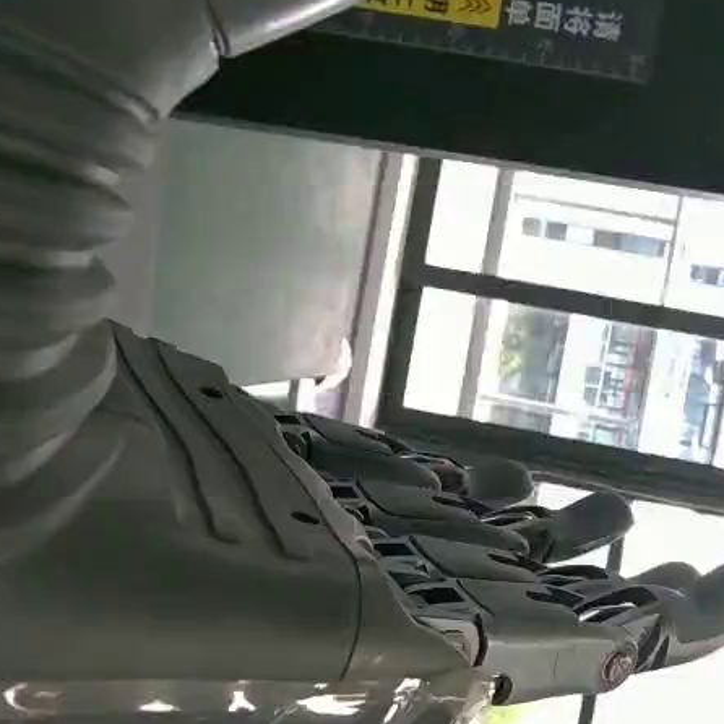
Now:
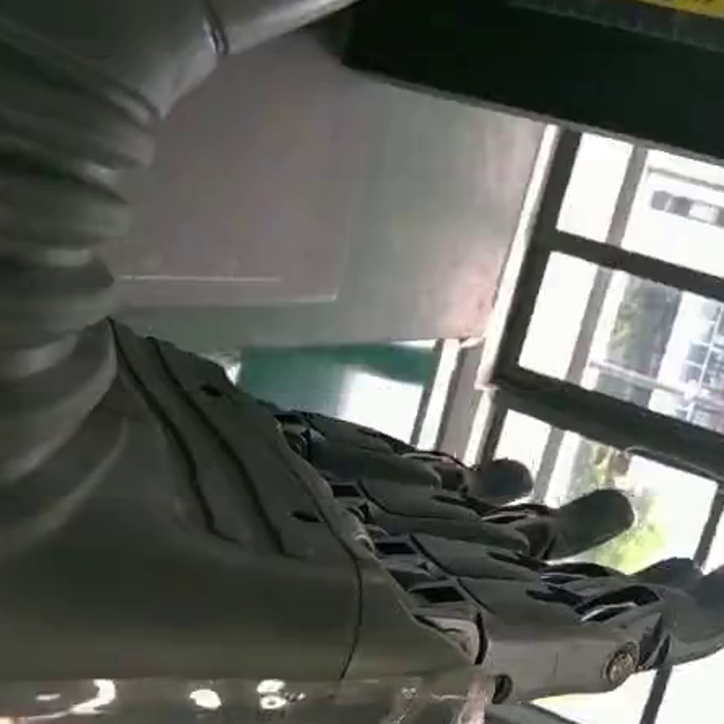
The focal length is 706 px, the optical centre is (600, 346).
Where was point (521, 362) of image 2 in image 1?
[407, 403]
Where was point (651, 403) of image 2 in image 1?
[552, 428]
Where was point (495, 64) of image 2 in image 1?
[279, 89]
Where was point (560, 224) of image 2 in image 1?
[429, 260]
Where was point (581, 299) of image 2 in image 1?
[464, 333]
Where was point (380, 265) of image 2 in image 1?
[199, 310]
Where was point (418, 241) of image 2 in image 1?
[242, 282]
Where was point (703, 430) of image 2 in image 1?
[605, 448]
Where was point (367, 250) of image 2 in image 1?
[180, 296]
